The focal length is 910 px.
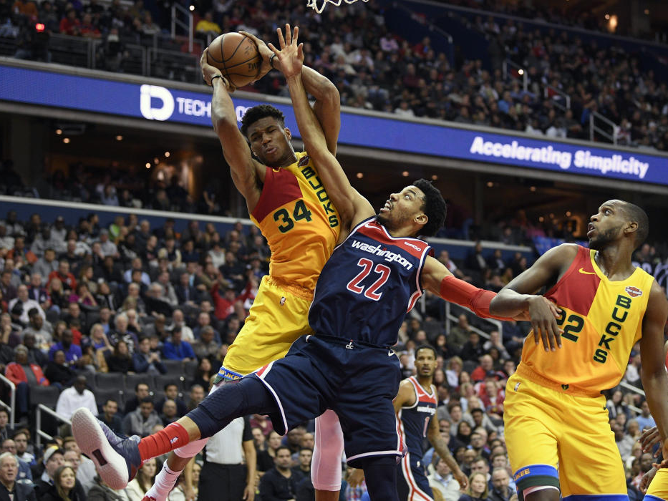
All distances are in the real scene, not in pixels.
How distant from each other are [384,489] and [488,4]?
2950 cm

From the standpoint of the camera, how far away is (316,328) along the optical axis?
5617 millimetres

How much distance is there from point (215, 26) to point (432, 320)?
9658 mm

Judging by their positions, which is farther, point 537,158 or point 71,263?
point 537,158

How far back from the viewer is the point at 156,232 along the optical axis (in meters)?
18.9

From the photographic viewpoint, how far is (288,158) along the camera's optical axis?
6297 millimetres

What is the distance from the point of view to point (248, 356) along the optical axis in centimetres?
589

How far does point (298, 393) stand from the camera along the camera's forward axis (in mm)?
5379

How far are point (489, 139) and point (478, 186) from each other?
16.5 feet

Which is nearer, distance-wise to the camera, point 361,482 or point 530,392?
point 530,392

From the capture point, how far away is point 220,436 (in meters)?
10.1

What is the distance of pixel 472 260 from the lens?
2322 cm

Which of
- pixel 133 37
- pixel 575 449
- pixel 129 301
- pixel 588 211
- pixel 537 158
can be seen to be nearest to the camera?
pixel 575 449

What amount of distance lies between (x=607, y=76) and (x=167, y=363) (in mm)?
21854

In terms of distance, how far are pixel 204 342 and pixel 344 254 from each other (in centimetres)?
923

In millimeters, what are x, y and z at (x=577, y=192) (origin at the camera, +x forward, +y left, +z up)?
(30450, -8102, 1942)

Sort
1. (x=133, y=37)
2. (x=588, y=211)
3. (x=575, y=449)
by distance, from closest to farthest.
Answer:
1. (x=575, y=449)
2. (x=133, y=37)
3. (x=588, y=211)

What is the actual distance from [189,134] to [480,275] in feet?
25.5

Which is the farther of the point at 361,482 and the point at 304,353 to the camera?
the point at 361,482

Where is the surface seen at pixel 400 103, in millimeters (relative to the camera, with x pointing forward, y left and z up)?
(23796, -1732, 3827)

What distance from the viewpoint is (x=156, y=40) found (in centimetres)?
2106

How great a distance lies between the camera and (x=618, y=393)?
55.0ft

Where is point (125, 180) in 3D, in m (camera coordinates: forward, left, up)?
(23.77, 5.41, 1.83)
